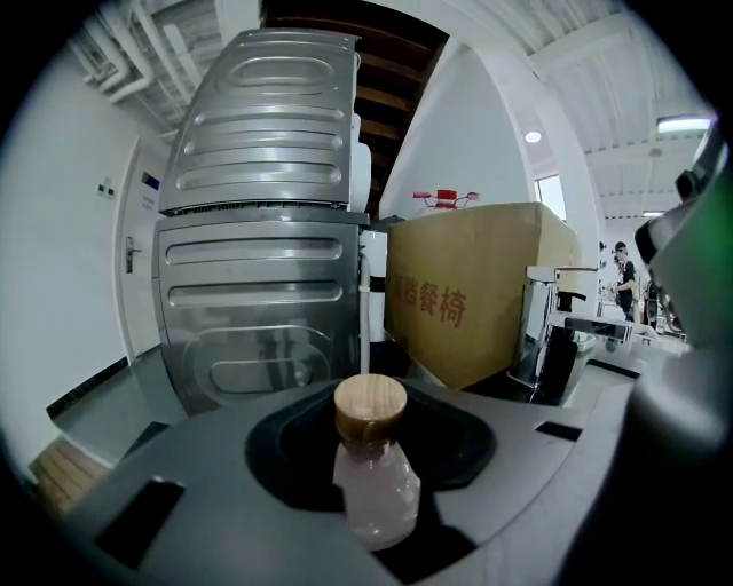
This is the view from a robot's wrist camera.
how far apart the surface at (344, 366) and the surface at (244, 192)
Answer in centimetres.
46.4 cm
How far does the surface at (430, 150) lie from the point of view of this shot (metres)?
1.111 m
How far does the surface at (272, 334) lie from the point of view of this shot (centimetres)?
34.7 cm
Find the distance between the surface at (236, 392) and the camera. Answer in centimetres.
32.8 cm
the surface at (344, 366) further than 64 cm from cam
no
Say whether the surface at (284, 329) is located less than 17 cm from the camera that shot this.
no
